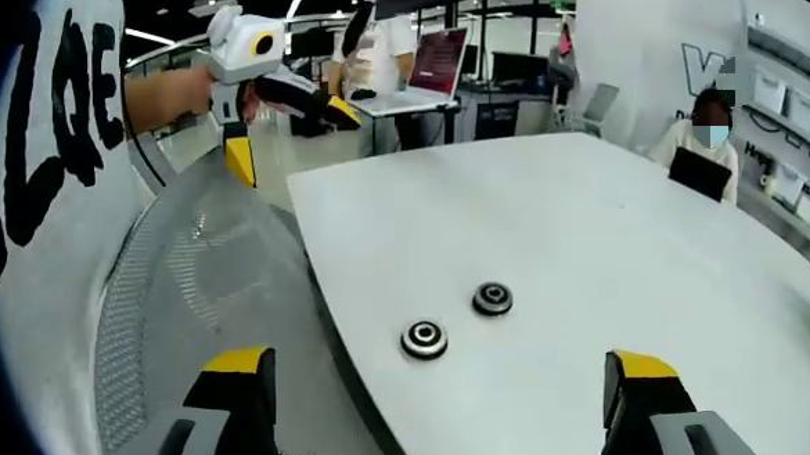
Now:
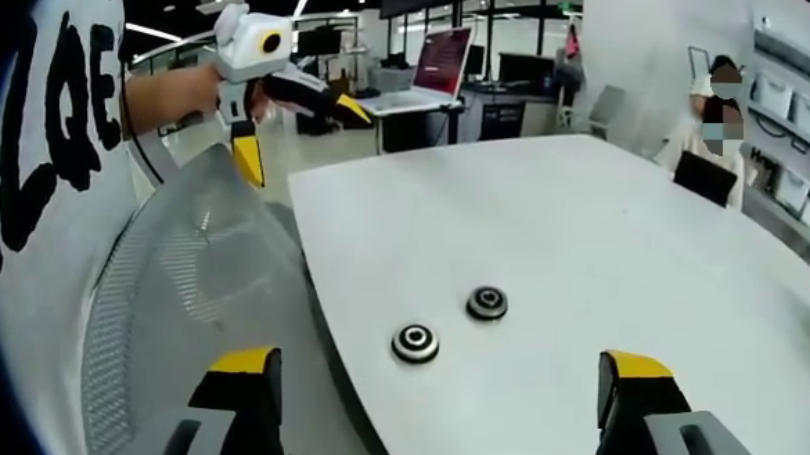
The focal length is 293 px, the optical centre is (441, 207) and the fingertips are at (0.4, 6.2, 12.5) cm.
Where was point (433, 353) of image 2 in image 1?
[441, 349]
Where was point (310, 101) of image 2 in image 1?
[302, 103]
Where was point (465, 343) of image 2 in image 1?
[473, 339]
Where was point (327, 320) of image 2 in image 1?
[333, 318]
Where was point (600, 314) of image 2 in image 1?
[601, 308]
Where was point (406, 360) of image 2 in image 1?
[415, 356]
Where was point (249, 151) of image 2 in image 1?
[242, 152]
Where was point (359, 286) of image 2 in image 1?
[364, 285]
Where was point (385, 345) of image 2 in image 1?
[394, 341]
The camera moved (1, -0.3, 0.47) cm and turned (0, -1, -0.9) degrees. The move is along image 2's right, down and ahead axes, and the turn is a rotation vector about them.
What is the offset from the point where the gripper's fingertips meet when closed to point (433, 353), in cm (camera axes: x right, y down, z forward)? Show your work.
Same point in image 1: (441, 349)
Lens distortion: too large to triangulate
Estimated depth ≈ 24.3 cm
Right of the camera ≈ -0.8 cm
Down from the camera ≈ 13.3 cm
Offset = (right, down, depth) - fingertips = (-0.8, 13.3, 24.3) - (0.4, 6.2, 12.5) = (-1.2, 7.1, 11.8) cm
Between the fingers? no
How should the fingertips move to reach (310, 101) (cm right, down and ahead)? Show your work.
Same point in image 1: (302, 103)
Lens distortion: too large to triangulate
Estimated depth ≈ 27.4 cm
Right of the camera ≈ -13.9 cm
Down from the camera ≈ -11.2 cm
Offset = (right, down, depth) - fingertips = (-13.9, -11.2, 27.4) - (0.4, 6.2, 12.5) = (-14.3, -17.4, 14.9) cm
Between the fingers? no
